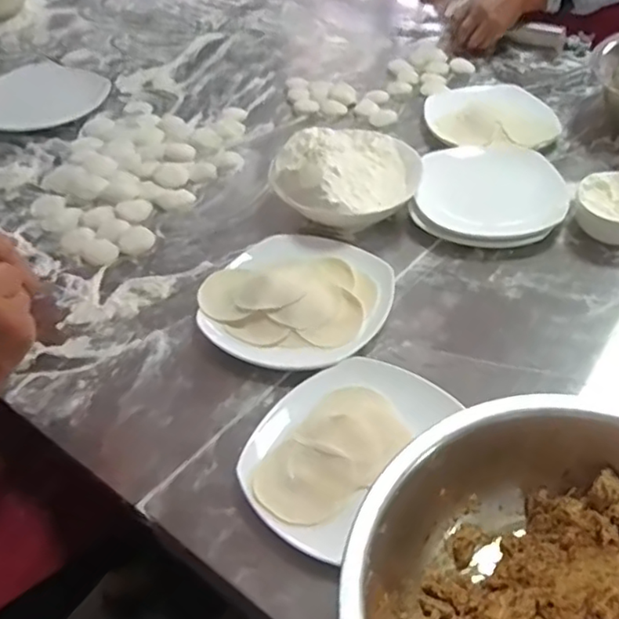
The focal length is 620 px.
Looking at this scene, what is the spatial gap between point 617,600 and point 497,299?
13.87 inches

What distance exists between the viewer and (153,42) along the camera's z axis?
1176mm

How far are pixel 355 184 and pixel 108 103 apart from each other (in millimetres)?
487

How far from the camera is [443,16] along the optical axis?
1.163 m

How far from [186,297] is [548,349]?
0.379 m

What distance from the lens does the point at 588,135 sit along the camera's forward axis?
0.856 meters

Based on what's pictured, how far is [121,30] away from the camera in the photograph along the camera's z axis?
1223 millimetres

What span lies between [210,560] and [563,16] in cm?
99.3

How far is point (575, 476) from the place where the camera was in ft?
1.465

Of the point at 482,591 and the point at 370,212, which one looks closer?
the point at 482,591

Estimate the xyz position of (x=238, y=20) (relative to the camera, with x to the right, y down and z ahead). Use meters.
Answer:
(-0.115, -0.517, 1.228)

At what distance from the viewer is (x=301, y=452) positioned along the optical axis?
51.4 centimetres

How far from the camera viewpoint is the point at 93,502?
2.037 ft

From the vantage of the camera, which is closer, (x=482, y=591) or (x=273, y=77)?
(x=482, y=591)

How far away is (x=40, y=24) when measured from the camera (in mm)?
1248

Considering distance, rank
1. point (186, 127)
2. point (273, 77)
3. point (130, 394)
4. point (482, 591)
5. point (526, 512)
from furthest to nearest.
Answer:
point (273, 77), point (186, 127), point (130, 394), point (526, 512), point (482, 591)

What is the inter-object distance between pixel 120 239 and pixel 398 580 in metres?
0.519

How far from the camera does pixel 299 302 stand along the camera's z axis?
0.632 metres

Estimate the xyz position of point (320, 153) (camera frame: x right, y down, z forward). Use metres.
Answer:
(0.017, -0.165, 0.694)

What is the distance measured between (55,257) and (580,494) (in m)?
0.606

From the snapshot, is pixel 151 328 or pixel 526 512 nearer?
pixel 526 512

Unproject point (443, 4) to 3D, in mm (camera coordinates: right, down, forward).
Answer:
(246, -543, 1143)

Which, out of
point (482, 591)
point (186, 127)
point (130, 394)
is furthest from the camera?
point (186, 127)
